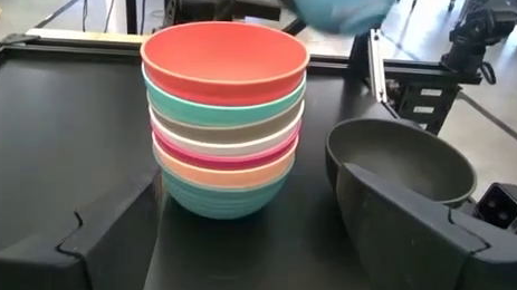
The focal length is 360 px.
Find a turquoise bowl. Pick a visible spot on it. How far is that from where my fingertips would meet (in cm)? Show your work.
Where the fingertips would meet: pixel (252, 183), depth: about 11.0 cm
Turquoise bowl: pixel (222, 204), depth: about 34.5 cm
Forward = object depth - fingertip depth = 34.5 - 11.0 = 23.5 cm
Right of the fingertips: about -0.7 cm
Down from the fingertips: about 6.1 cm
Straight-line distance = sqrt(forward^2 + right^2 + down^2) = sqrt(23.5^2 + (-0.7)^2 + 6.1^2) = 24.3 cm
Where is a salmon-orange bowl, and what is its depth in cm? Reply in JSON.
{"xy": [250, 177], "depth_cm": 32.6}
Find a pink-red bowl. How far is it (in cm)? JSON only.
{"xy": [202, 161], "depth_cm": 31.5}
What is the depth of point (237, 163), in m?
0.313
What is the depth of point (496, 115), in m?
2.648
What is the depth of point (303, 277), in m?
0.335
